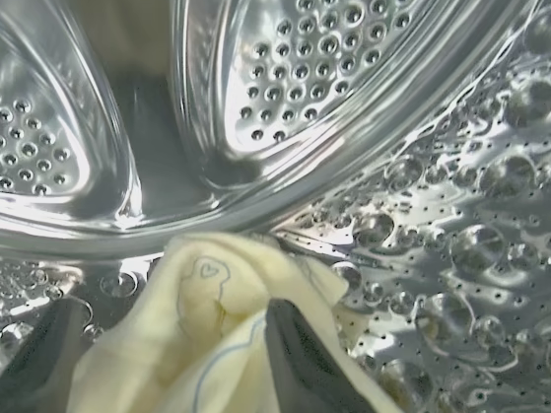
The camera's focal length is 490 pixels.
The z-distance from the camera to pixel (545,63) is 0.29 m.
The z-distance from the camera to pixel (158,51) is 0.29 m.
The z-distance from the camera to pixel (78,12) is 0.26 m.
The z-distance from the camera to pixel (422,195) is 0.32 m.
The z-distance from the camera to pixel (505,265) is 0.27 m.
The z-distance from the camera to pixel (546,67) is 0.29 m.
